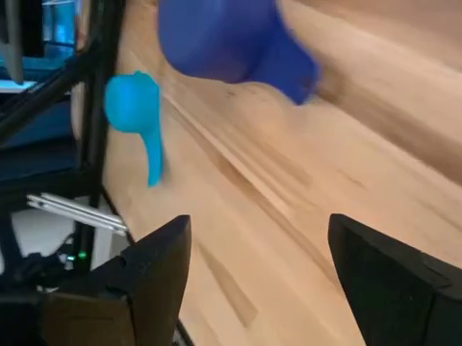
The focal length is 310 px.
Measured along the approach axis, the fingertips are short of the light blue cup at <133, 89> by 10 in.
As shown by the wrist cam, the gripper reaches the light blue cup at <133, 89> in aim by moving up.
